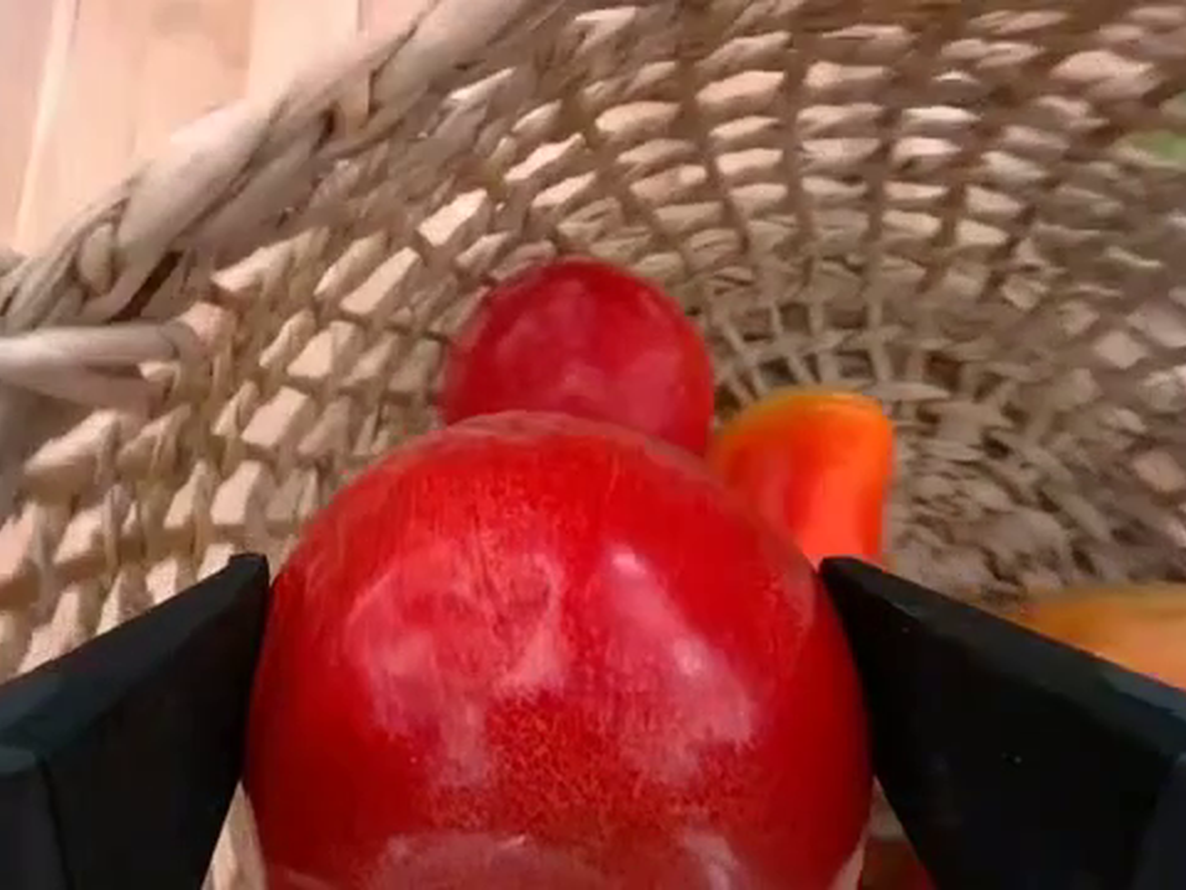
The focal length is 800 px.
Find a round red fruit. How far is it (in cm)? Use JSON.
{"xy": [557, 648], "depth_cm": 7.8}
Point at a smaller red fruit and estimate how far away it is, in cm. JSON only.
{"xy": [576, 347], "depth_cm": 21.7}
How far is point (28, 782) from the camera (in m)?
0.055
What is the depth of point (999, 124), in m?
0.206
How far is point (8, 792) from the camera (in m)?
0.053
